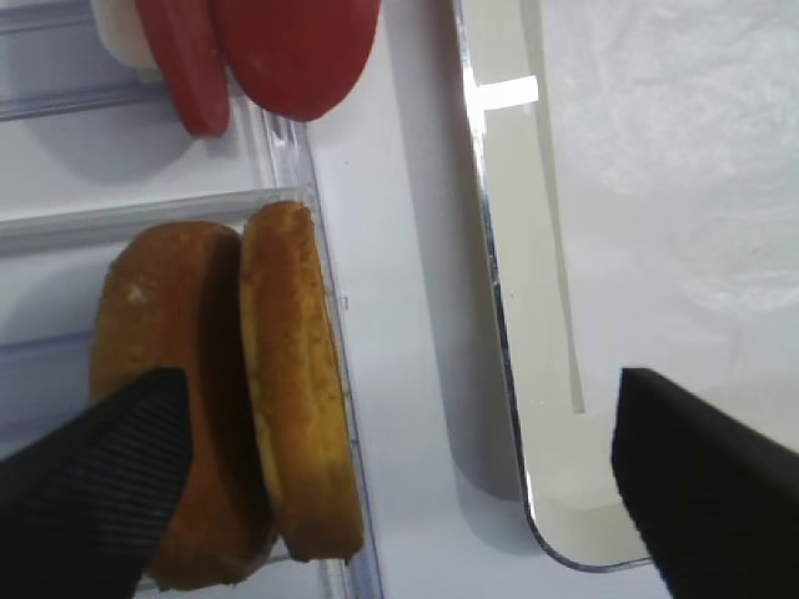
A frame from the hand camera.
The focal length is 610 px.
1. What depth does the camera see the bun seen at [294, 399] at (meters)? Reply in plain English.
Looks like 0.119 m.
2. Jaw opening for the bun seen at [294, 399] (meters)? Reply in plain English.
0.019 m or so.
3. How long is the bun seen at [294, 399], measured along its longest visible side (meters)? Reply in plain English.
Around 0.080 m long.
